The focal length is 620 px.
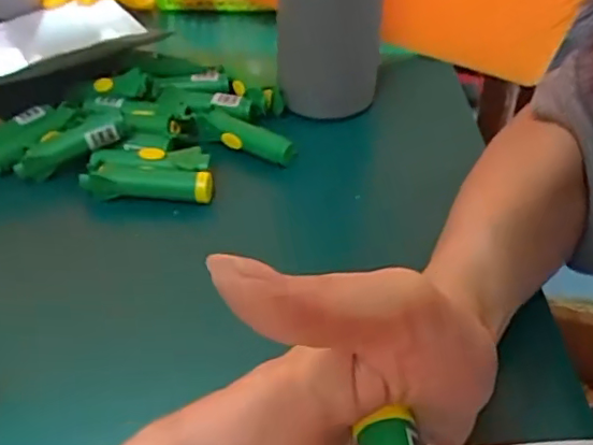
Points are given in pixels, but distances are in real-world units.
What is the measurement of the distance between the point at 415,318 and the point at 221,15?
515 mm

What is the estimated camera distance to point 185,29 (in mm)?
611

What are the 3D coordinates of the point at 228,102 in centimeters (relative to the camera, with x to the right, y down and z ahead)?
(-5.0, -8.7, 44.5)

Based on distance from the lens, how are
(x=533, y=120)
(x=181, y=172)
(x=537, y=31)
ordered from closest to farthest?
(x=533, y=120) < (x=181, y=172) < (x=537, y=31)

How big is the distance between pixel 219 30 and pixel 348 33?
17.3cm

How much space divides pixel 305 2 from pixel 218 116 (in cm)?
10.5

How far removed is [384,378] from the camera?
0.566 feet

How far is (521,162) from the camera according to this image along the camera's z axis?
12.33 inches

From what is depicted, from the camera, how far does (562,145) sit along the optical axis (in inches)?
12.38

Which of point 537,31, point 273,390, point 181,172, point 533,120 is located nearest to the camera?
point 273,390

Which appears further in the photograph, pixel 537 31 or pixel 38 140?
pixel 537 31

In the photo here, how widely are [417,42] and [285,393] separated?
0.397 meters

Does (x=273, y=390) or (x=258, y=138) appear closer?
(x=273, y=390)

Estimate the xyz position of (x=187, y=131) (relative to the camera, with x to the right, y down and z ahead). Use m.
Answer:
(-0.076, -0.063, 0.425)

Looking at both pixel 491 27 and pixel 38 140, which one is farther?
pixel 491 27

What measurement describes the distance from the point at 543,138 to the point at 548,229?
50mm

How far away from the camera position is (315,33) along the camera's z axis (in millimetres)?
478

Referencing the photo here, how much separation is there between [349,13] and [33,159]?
25.3 centimetres

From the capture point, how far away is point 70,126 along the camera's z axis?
1.386 ft

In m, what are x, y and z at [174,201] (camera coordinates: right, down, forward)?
(-0.077, -0.013, 0.383)

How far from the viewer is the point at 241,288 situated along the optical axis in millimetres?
136

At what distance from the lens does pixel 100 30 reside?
21.32 inches

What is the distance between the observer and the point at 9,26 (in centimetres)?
56.2
